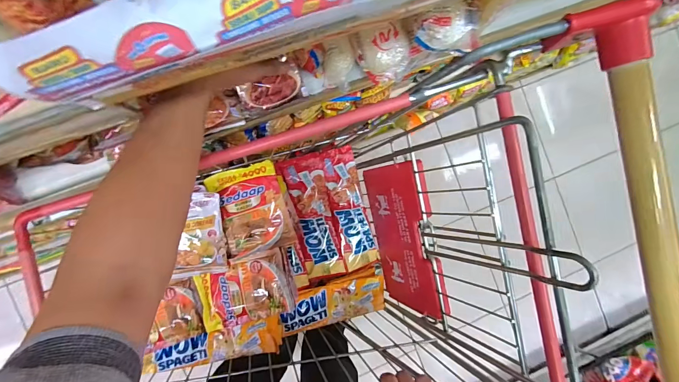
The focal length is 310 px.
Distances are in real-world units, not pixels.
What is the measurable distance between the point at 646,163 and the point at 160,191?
1.393 feet

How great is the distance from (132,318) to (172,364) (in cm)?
42.7

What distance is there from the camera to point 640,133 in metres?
0.28

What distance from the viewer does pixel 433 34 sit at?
42.0cm

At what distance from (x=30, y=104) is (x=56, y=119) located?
0.02 metres

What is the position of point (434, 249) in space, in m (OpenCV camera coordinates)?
(0.146, 0.090, 0.487)

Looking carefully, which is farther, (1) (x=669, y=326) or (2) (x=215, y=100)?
(2) (x=215, y=100)

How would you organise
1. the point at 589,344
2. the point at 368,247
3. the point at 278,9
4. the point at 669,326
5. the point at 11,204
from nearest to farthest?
1. the point at 278,9
2. the point at 669,326
3. the point at 11,204
4. the point at 368,247
5. the point at 589,344

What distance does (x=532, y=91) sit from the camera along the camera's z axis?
4.288ft

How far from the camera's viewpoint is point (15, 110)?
0.23 meters

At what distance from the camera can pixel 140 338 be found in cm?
21.6

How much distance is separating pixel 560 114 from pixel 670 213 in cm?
120.7

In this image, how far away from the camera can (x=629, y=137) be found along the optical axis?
284mm

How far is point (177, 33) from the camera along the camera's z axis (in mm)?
176

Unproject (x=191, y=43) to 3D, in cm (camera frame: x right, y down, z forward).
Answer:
(-8.7, -8.6, 18.5)

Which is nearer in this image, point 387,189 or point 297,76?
point 297,76

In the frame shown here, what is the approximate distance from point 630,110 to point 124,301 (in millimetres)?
437

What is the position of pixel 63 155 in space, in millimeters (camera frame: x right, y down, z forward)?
(-394, -50, 450)

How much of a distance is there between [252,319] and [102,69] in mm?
435

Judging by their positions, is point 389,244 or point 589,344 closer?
point 389,244

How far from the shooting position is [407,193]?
0.50m

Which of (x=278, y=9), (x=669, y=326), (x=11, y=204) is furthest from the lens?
(x=11, y=204)

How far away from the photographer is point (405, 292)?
0.56 meters
